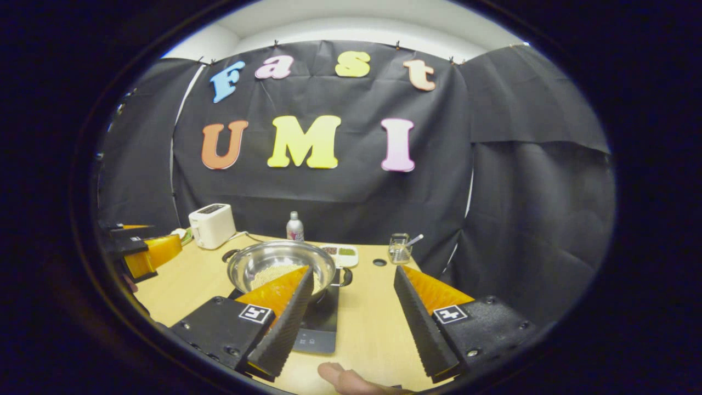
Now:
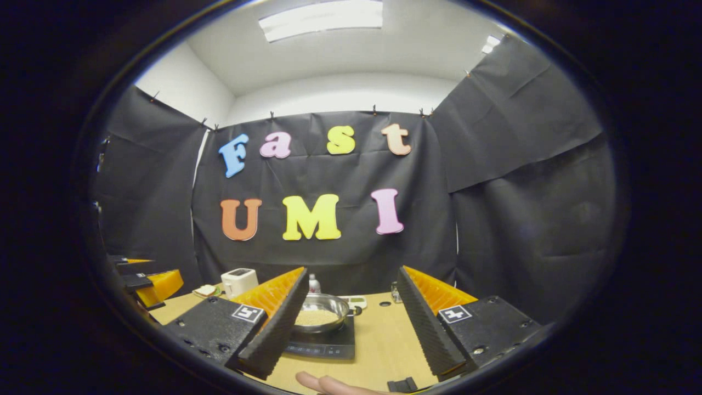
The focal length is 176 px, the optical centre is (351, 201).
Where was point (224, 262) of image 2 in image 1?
[200, 197]
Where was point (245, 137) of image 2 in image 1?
[242, 63]
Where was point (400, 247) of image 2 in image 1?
[405, 190]
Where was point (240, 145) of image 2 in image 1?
[234, 71]
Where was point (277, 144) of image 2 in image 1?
[276, 66]
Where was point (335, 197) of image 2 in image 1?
[337, 120]
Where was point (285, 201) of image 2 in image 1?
[275, 121]
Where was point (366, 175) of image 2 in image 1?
[378, 101]
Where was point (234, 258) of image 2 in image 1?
[211, 191]
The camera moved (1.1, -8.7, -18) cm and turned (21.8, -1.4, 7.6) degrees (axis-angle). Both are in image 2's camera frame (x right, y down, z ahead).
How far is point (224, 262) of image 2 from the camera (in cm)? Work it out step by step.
Same point in image 1: (200, 197)
Lens distortion: too large to triangulate
Depth by eye: about 87.9 cm
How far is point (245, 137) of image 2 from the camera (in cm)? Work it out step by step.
Same point in image 1: (242, 63)
Lens distortion: too large to triangulate
Depth by eye: about 116.2 cm
